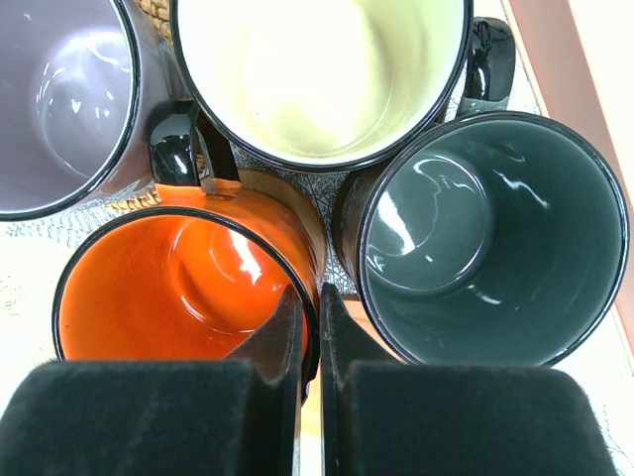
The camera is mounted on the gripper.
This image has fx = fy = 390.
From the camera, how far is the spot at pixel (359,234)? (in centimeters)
12.2 centimetres
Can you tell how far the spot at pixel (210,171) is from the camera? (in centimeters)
13.7 centimetres
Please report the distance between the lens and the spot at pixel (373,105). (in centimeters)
19.7 centimetres
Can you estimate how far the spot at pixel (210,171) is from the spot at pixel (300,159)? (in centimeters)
3.6 centimetres
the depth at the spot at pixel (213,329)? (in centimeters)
18.8 centimetres
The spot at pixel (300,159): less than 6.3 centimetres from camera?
no
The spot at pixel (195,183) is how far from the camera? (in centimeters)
12.4 centimetres
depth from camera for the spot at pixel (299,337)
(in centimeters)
9.3 centimetres
